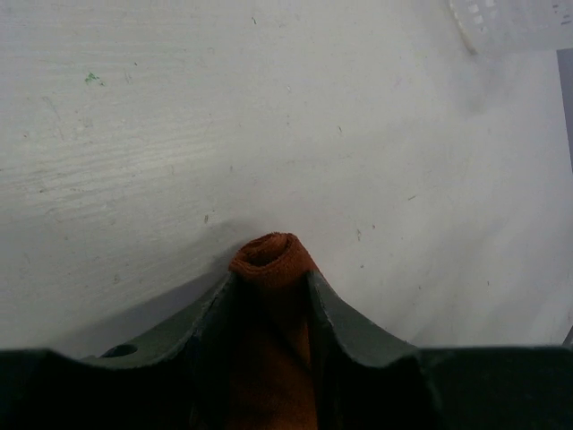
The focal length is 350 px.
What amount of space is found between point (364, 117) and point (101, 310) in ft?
0.59

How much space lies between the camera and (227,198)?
16.3cm

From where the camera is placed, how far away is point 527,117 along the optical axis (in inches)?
15.65

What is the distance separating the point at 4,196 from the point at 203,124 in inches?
3.09

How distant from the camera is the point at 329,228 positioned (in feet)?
0.66

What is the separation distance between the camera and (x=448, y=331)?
27.9 cm

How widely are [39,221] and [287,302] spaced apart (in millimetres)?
97

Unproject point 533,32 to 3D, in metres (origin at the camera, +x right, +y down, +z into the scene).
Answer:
(0.185, -0.142, 0.265)

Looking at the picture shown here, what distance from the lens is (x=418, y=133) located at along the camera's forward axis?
26.1 centimetres

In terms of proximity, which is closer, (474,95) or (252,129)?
(252,129)

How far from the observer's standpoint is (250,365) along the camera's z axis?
154 millimetres

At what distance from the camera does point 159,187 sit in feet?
0.47

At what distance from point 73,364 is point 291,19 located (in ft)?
0.65

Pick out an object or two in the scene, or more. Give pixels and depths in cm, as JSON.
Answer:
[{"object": "rust-brown towel", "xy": [271, 269], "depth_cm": 14.5}]

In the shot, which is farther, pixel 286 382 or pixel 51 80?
pixel 286 382

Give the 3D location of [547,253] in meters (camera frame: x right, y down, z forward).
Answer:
(0.313, 0.043, 0.424)

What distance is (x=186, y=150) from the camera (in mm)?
152

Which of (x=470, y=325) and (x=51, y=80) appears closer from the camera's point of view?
(x=51, y=80)
